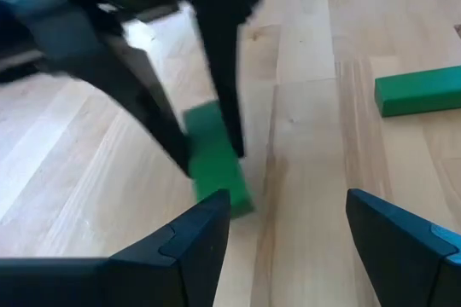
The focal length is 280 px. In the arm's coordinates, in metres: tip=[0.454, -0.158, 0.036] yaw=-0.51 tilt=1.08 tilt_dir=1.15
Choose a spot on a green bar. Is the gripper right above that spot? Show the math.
Green bar: at (452, 85)
Where the gripper would land: (293, 245)
Gap right in the image: about 0.102 m
Gap up in the image: about 0.081 m
Image right, in the arm's axes = (cos(yaw), sin(yaw)) = (cos(-0.51), sin(-0.51)) = (0.873, -0.488)
Image up, in the arm's axes = (-sin(yaw), cos(yaw)) = (0.488, 0.873)
Move = gap right * image right + gap up * image up = 0.102 * (0.873, -0.488) + 0.081 * (0.488, 0.873) = (0.129, 0.021) m
Target = tip + move = (0.454, -0.158) + (0.129, 0.021) = (0.583, -0.137) m
Length of the move = sqrt(0.129^2 + 0.021^2) = 0.131 m
Lined up (within 0.02 m)? 0.131 >= 0.02, so no
